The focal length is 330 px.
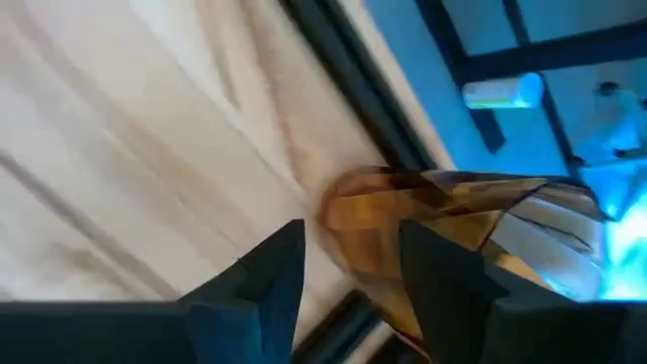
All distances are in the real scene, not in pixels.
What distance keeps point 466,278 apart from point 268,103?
138 millimetres

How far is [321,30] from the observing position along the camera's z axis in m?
0.173

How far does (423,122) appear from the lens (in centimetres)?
20.5

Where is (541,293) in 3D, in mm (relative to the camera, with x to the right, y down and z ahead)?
(41, 21, 61)

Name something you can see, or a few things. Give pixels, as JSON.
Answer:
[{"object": "glass", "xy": [445, 228]}]

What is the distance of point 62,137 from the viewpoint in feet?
0.470

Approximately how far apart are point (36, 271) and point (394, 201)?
0.539 feet

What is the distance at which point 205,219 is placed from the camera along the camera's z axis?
0.570 ft

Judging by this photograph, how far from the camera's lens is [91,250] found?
0.153m

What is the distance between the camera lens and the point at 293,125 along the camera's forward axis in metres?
0.184

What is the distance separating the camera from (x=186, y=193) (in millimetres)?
168

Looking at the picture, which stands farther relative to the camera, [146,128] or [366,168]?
[366,168]

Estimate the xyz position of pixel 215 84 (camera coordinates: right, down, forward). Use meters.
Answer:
(-0.052, -0.049, 0.164)

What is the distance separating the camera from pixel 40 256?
14.5cm

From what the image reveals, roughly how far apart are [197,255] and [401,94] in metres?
0.147

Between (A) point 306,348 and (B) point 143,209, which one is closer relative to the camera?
(B) point 143,209

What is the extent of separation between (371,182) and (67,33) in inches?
5.98
